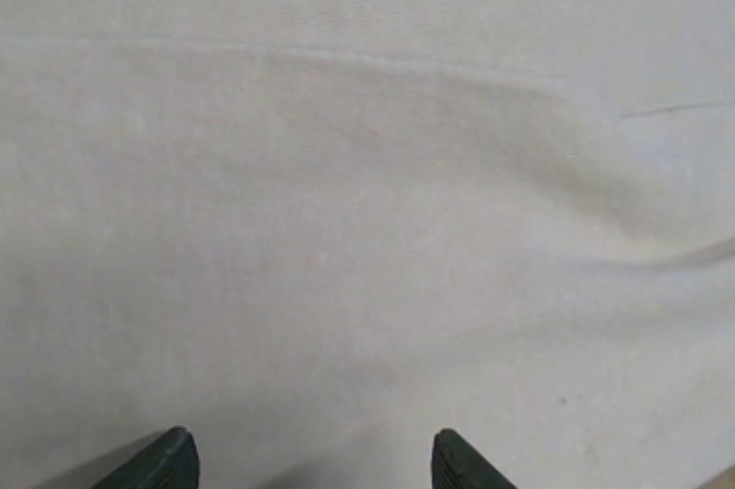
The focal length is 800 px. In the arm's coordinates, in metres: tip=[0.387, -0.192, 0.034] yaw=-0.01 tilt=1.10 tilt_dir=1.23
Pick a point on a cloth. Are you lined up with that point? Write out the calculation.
Cloth: pixel (318, 162)
Going straight down, the gripper lands at: (268, 448)
Offset right in the picture ≈ 0.010 m
Offset up in the picture ≈ 0.061 m
Picture right, in the arm's axes = (cos(yaw), sin(yaw)) = (cos(-0.01), sin(-0.01)) = (1.000, -0.010)
Picture up, in the arm's axes = (-sin(yaw), cos(yaw)) = (0.010, 1.000)
Move = offset right * picture right + offset up * picture up = 0.010 * (1.000, -0.010) + 0.061 * (0.010, 1.000) = (0.011, 0.061) m
Goal = tip + move = (0.387, -0.192) + (0.011, 0.061) = (0.398, -0.131) m
Length of the move = sqrt(0.011^2 + 0.061^2) = 0.062 m
Lined up (within 0.02 m)? 0.062 >= 0.02, so no
